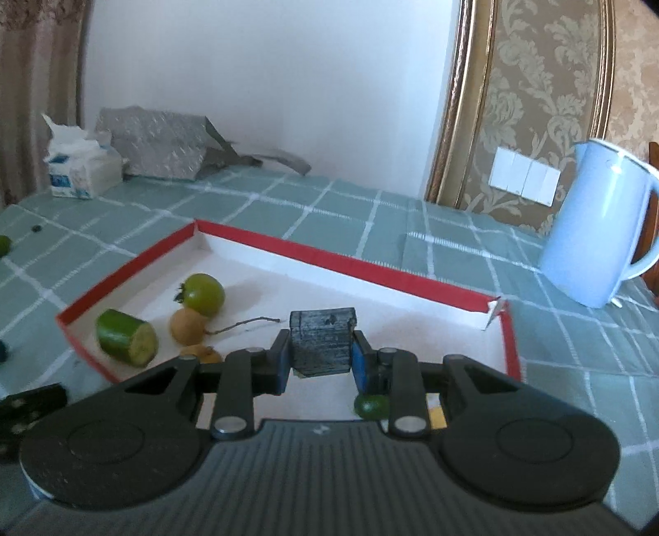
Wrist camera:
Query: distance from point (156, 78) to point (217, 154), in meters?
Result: 0.501 meters
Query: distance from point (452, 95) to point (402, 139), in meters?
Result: 0.183 meters
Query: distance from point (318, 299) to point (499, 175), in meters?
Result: 0.537 meters
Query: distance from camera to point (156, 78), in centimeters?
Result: 72.0 centimeters
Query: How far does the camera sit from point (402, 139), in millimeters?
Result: 675 millimeters
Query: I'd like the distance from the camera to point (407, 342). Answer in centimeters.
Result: 23.8 centimeters
